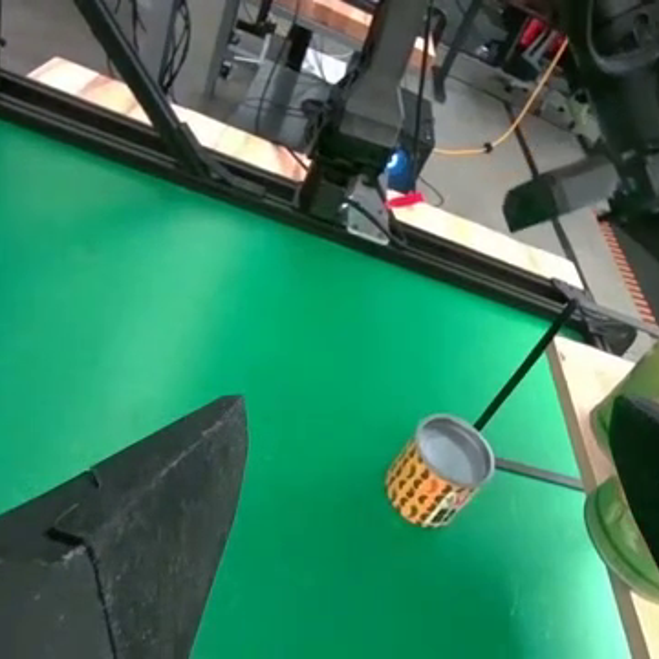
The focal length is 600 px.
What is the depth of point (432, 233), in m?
0.808
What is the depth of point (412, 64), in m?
0.630
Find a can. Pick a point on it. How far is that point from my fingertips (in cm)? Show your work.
Where the fingertips would meet: at (442, 428), depth ≈ 10.9 cm
Can: at (442, 467), depth ≈ 42.3 cm
Ahead = object depth - fingertip depth = 42.3 - 10.9 = 31.4 cm
Right of the fingertips ≈ 3.0 cm
Down from the fingertips ≈ 8.2 cm
Straight-line distance = √(ahead² + right² + down²) = √(31.4² + 3.0² + 8.2²) = 32.6 cm
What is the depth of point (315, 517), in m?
0.418
